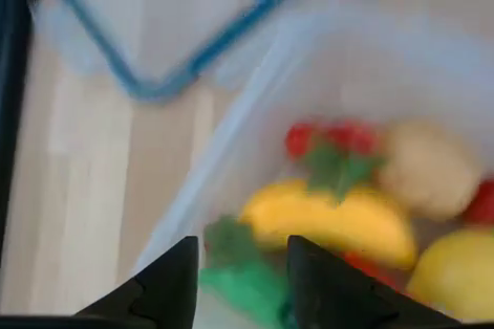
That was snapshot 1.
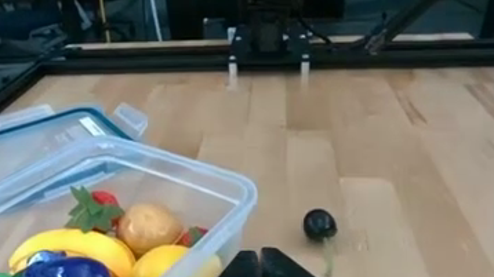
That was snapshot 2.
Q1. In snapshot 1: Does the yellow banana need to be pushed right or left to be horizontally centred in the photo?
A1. Left.

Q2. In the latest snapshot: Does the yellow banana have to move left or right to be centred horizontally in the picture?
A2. Right.

